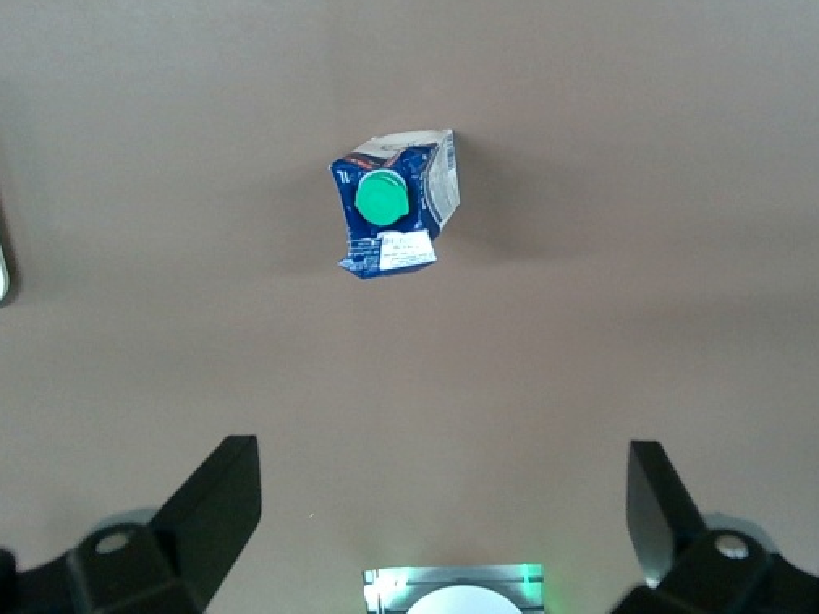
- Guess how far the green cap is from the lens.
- approximately 15.4in
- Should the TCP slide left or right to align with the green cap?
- left
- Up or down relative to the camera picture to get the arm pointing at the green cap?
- up
